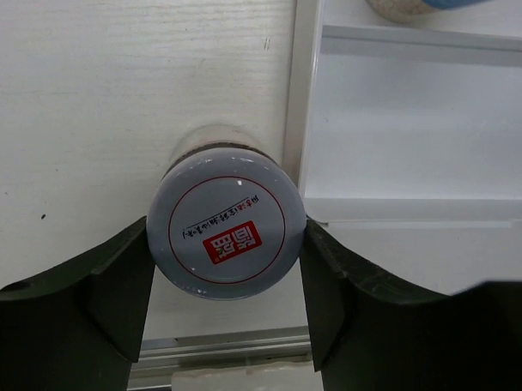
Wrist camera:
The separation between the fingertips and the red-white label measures 2.3cm.
